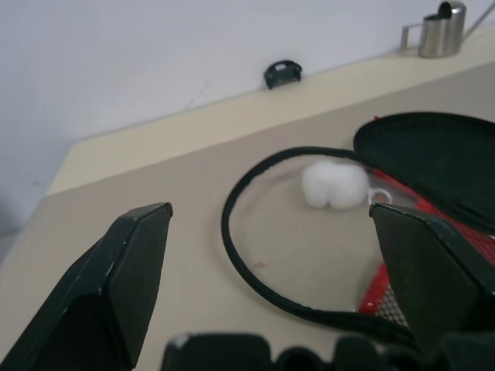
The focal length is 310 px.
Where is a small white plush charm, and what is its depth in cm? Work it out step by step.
Position in the image: (339, 185)
Endpoints: (301, 182), (368, 187)
Size in the image = sqrt((368 - 301)**2 + (187 - 182)**2) = 67 px
True size ~ 6.5 cm
Distance = focal length * true size / size in the image = 310 * 6.5 / 67 = 30.1 cm
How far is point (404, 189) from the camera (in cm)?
29.5
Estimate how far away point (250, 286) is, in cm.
25.3
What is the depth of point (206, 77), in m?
0.662
